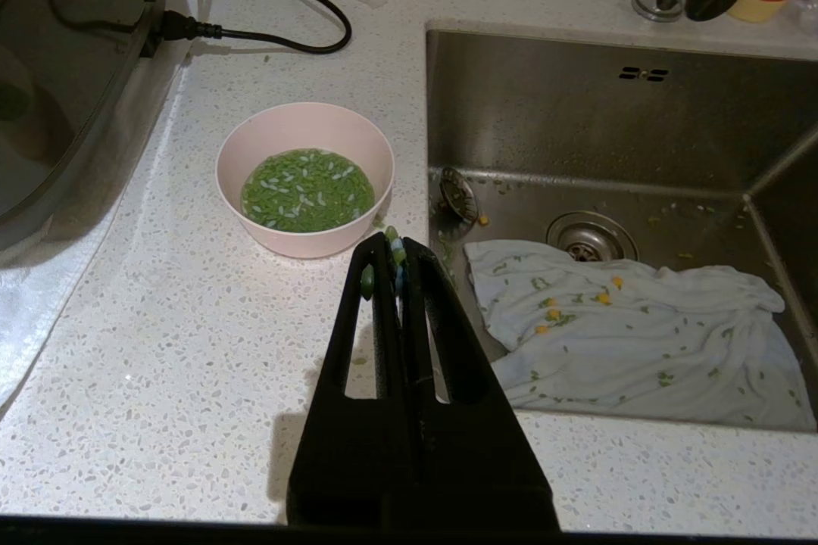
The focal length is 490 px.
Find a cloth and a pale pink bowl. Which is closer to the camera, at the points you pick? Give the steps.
Cloth: at (637, 341), depth ≈ 54.5 cm
Pale pink bowl: at (294, 126), depth ≈ 37.5 cm
Comparison: 37.5 < 54.5
Closer: pale pink bowl
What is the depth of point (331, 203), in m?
0.360
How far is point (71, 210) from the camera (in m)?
0.359
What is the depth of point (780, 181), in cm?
62.4
